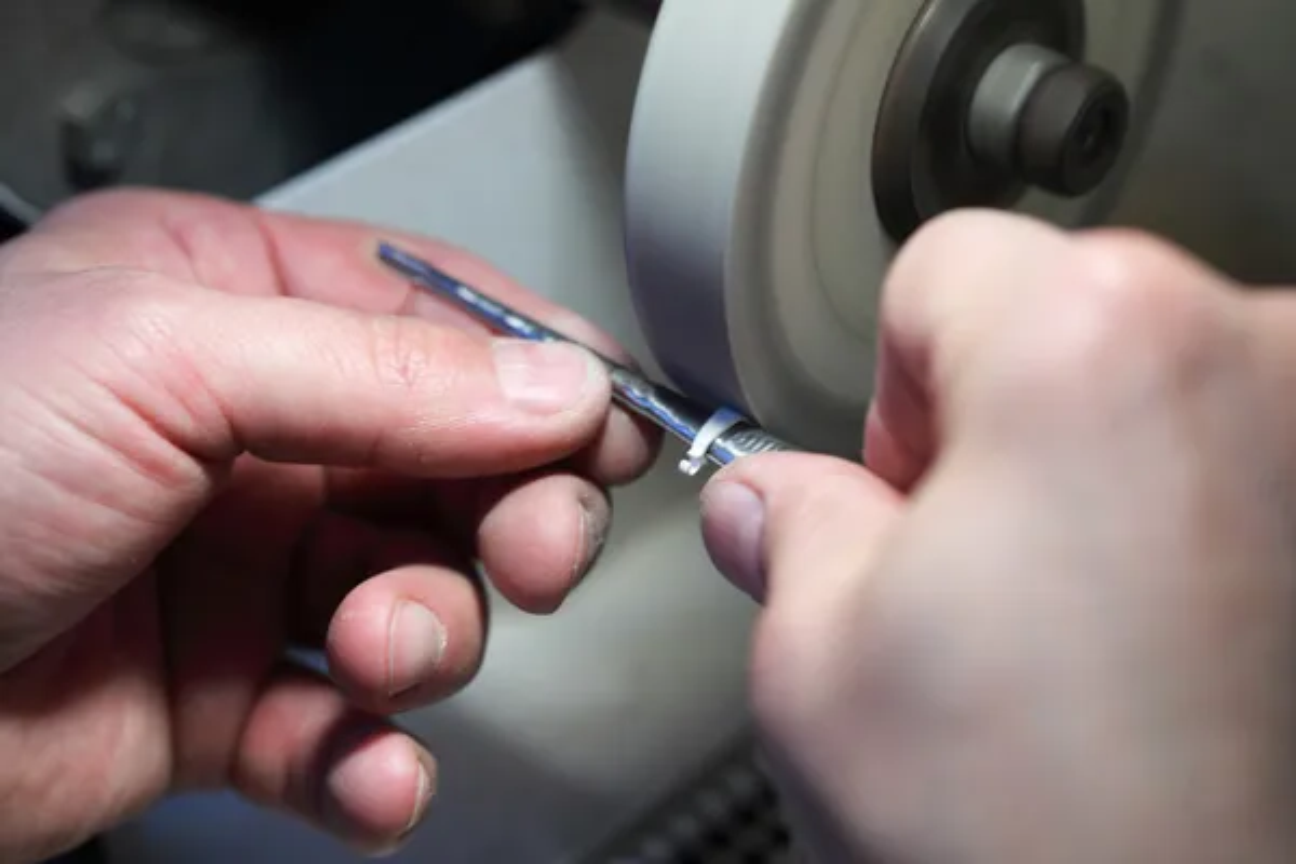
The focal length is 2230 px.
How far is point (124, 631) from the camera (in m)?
0.374
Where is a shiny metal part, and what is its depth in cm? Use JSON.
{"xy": [625, 383], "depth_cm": 33.7}
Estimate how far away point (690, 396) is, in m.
0.340
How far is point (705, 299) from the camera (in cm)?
31.7
